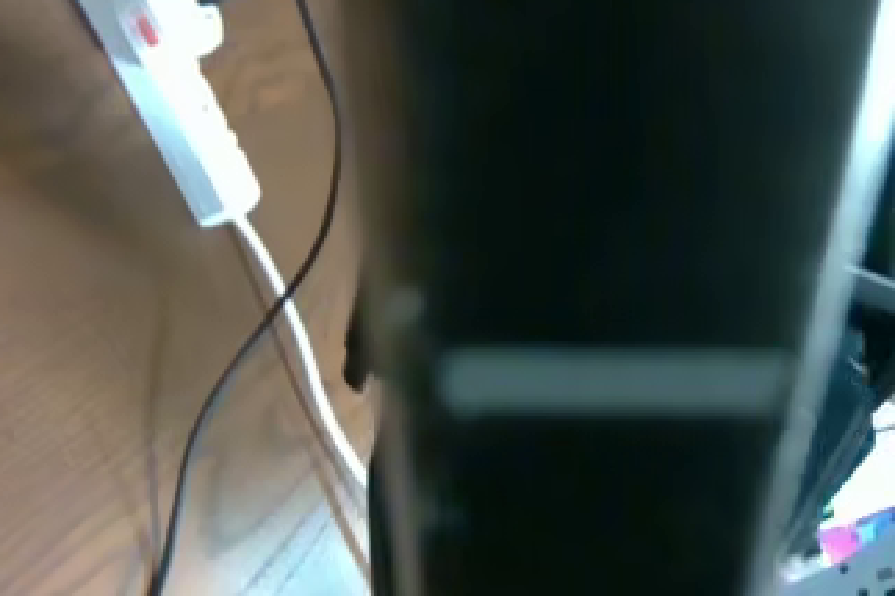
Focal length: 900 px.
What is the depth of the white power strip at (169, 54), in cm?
55.1
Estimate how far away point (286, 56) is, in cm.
81.6
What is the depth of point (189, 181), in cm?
57.8
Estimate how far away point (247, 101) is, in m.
0.71
